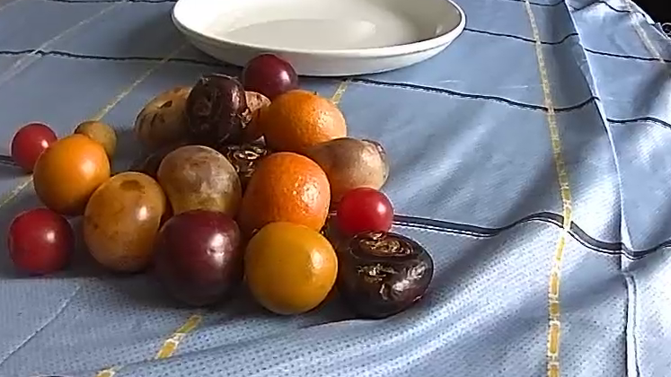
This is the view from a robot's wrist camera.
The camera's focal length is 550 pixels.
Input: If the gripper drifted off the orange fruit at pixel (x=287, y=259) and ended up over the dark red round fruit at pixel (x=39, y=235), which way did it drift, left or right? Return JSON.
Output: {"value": "left"}
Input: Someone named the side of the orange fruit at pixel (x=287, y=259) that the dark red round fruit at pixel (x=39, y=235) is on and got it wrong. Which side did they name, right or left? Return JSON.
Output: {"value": "right"}
